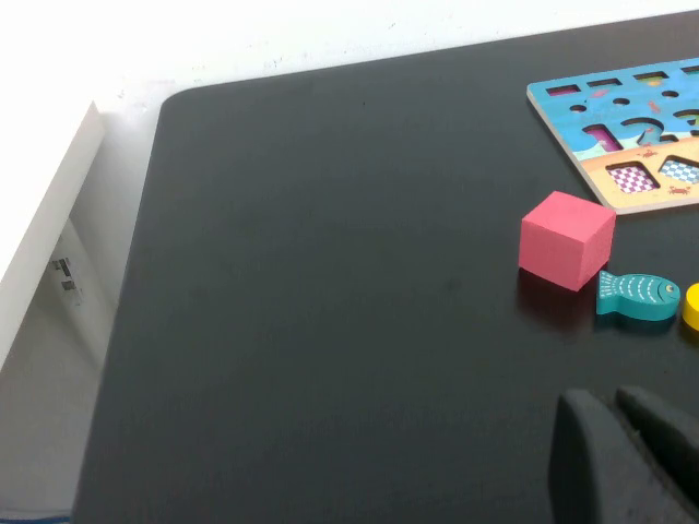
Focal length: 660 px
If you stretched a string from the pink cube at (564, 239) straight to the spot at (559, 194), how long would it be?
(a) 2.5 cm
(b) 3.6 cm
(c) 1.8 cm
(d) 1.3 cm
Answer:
b
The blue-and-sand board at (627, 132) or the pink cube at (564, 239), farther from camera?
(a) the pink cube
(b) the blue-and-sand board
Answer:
b
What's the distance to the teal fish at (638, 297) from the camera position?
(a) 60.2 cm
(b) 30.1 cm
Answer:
b
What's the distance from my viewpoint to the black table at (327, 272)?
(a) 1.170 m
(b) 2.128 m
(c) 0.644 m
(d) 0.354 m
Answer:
d
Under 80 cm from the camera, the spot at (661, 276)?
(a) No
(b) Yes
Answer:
b
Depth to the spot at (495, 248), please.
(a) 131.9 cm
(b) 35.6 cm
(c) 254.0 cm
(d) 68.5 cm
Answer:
b
